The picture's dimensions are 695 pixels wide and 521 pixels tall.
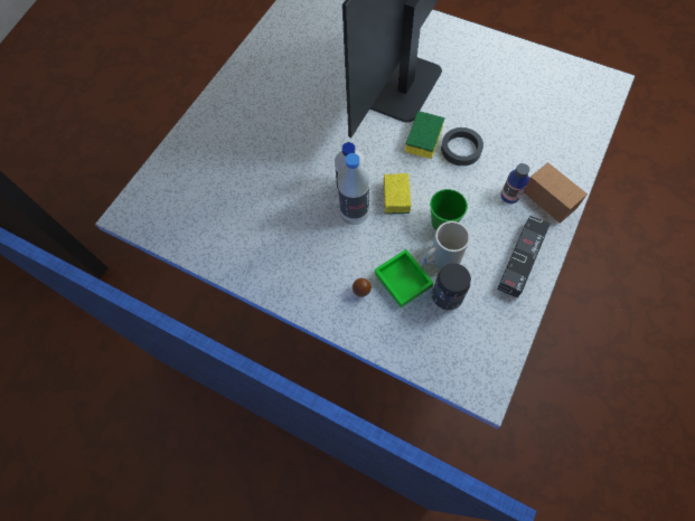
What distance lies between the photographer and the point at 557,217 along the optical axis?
3.987 ft

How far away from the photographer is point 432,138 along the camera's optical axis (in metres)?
1.294

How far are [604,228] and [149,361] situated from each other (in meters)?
1.795

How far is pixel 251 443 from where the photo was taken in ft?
5.699

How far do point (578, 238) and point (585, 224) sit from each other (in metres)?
0.076

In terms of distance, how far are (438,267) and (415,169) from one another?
0.897 ft

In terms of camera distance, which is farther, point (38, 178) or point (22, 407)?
point (38, 178)

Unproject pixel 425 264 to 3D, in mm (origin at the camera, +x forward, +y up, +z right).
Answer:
(1150, -9, 174)

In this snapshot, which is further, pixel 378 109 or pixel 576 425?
pixel 576 425

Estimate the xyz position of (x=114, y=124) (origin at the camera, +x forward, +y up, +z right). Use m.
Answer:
(2.325, 0.608, -1.041)

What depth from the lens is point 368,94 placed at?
1192 mm

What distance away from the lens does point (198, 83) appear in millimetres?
2411

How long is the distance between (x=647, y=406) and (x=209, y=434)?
1.478m

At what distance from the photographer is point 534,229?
3.855 feet

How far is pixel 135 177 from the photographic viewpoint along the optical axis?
131.8cm

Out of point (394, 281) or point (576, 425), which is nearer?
point (394, 281)

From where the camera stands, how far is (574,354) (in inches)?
71.87

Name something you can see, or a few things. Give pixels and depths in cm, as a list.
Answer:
- bottle [515,183]: 117.9 cm
- mug [450,239]: 119.2 cm
- cup [447,207]: 122.8 cm
- tray [403,277]: 117.5 cm
